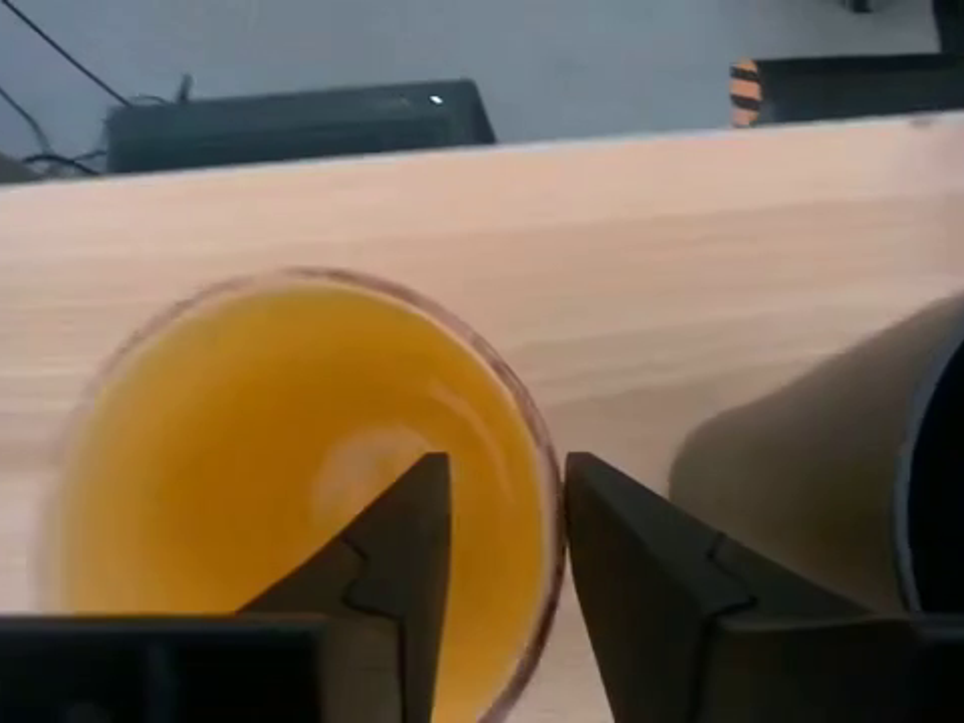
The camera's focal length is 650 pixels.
lateral correction for the tall black cup ... Right
the tall black cup vertical misalignment, end effector frame ... 1.8 cm up
distance from camera to the tall black cup ... 7.4 cm
